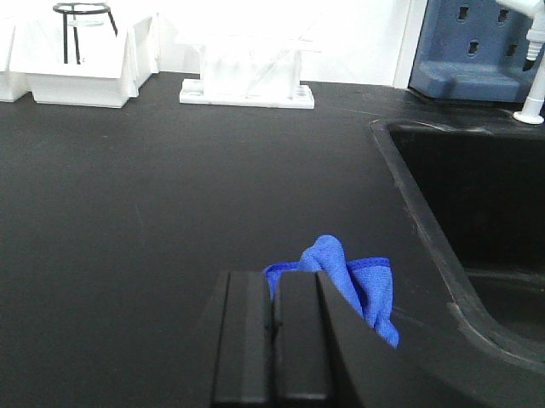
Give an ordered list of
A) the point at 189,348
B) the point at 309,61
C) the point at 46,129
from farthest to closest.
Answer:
the point at 309,61 → the point at 46,129 → the point at 189,348

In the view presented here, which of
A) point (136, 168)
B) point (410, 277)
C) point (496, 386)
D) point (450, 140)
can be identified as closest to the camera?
point (496, 386)

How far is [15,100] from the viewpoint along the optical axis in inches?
25.78

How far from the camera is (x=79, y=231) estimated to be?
38.4 centimetres

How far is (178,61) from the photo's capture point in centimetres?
82.1

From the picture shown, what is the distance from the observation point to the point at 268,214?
0.426 meters

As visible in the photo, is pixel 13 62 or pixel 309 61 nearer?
pixel 13 62

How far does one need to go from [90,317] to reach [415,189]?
35.9 cm

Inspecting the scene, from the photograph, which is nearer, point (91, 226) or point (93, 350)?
point (93, 350)

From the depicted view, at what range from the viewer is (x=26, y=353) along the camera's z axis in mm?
273

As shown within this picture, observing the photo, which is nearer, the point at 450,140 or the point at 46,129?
the point at 46,129

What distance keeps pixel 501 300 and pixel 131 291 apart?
665 millimetres

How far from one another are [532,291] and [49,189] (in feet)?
2.570

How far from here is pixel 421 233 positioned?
414 millimetres

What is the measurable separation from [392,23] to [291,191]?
0.484 m

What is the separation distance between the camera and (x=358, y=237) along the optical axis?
0.403 m

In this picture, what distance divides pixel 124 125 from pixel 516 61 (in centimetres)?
70.0

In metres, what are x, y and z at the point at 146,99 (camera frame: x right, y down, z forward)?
(-0.204, -0.145, 0.692)

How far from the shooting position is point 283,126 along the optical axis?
2.075 ft

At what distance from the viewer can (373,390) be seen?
2.66 inches

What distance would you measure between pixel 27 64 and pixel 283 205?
440 mm

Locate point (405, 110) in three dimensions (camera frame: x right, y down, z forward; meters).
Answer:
(0.226, -0.133, 0.724)

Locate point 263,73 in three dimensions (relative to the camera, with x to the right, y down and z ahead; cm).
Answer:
(-1.4, -18.7, 69.2)
